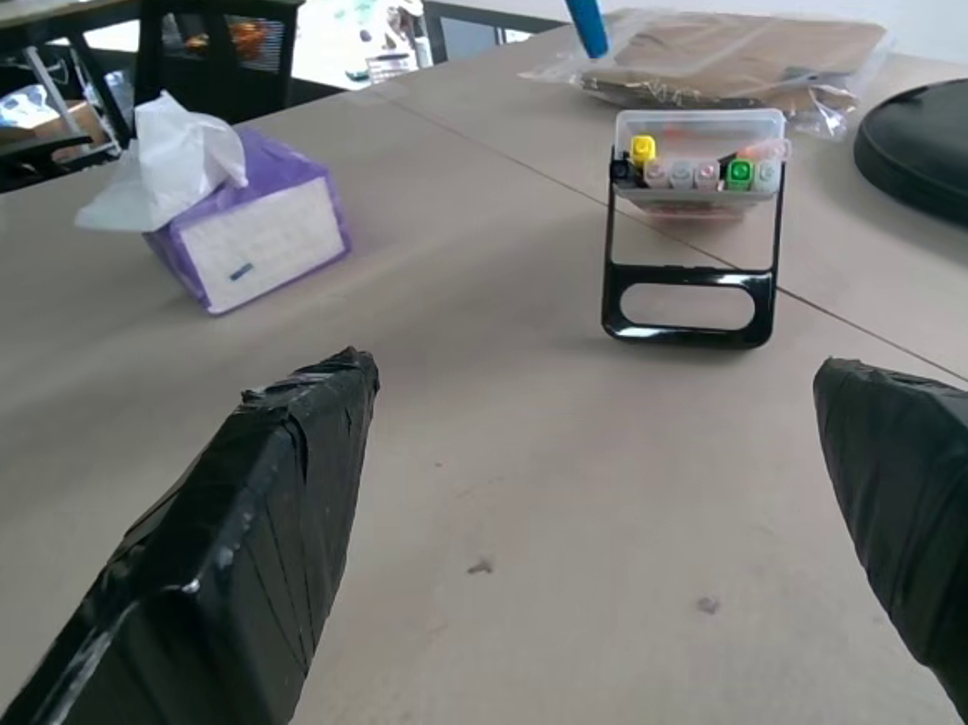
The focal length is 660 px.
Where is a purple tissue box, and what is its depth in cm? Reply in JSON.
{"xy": [257, 237], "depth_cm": 34.6}
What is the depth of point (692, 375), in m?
0.279
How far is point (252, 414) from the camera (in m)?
0.072
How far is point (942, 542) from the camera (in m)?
0.069
